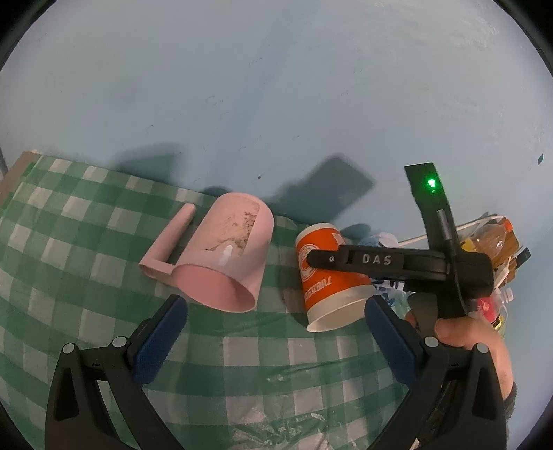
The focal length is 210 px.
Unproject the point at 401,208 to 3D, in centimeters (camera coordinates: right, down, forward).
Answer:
(21.1, -3.0, 31.8)

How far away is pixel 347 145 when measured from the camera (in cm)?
23.1

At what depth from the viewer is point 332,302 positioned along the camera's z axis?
185 mm

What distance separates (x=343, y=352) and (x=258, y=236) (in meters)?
0.182

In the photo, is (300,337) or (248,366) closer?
(248,366)

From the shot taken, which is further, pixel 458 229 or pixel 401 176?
pixel 458 229

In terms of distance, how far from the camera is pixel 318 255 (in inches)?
8.12

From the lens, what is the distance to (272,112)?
0.197m

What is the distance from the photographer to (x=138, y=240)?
190 millimetres

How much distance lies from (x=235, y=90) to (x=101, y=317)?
245 mm

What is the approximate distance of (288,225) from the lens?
309 mm

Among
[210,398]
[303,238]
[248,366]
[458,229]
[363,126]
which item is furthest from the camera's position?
[458,229]

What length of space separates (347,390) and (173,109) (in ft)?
1.224

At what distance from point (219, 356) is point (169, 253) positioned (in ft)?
0.356

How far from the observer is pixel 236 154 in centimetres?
23.5

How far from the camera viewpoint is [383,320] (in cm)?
8.4

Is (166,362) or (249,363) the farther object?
(249,363)

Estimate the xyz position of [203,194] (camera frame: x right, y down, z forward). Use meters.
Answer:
(-0.094, -0.041, 0.267)

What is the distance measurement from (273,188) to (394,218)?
225 millimetres

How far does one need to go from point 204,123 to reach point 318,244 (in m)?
0.184

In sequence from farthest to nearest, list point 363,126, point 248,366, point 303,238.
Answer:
point 303,238 > point 363,126 > point 248,366

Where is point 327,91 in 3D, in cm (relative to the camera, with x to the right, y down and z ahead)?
(5.1, -13.3, 18.0)

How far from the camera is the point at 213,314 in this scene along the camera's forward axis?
0.187 m
